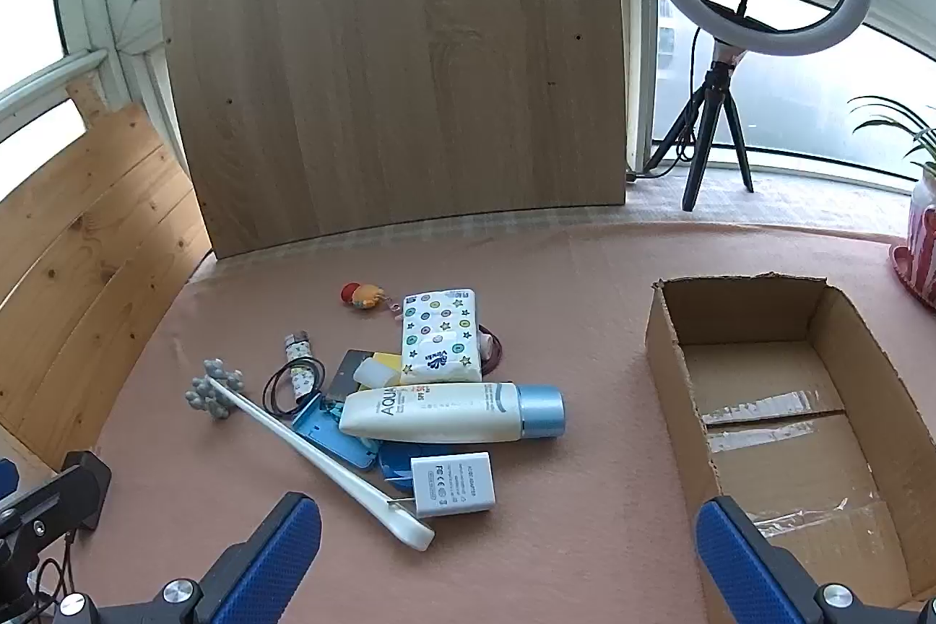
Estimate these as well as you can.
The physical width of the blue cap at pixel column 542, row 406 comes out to 2.8 centimeters.
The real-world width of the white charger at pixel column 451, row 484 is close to 4.7 centimeters.
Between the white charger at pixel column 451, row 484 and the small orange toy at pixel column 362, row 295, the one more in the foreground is the white charger.
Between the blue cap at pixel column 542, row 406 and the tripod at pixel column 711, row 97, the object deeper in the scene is the tripod.
